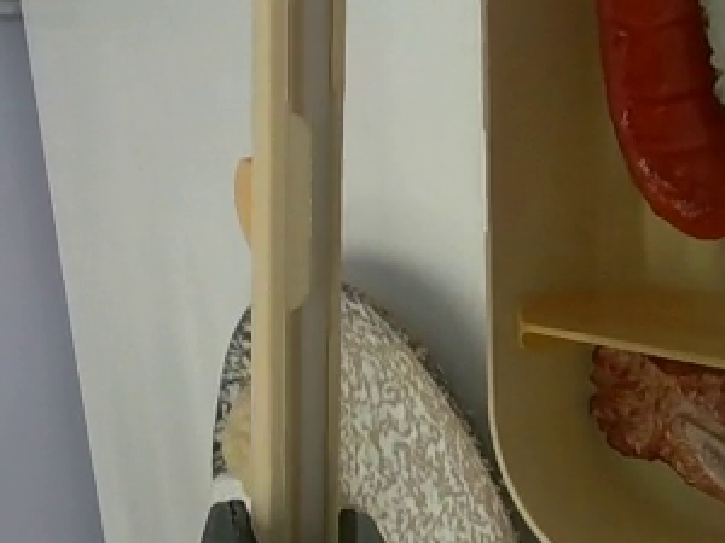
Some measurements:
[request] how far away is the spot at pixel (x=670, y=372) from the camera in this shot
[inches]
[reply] About 9.3 inches.
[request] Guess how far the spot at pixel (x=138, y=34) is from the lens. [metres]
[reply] About 0.592 metres from the camera.
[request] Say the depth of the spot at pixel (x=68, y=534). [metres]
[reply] Around 0.886 metres.
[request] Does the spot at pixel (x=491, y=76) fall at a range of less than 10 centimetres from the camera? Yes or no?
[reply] No.
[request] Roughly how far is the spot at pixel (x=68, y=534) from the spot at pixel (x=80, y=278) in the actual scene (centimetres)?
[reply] Straight line: 27.0 centimetres.
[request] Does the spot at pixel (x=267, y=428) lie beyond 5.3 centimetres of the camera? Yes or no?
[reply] Yes.
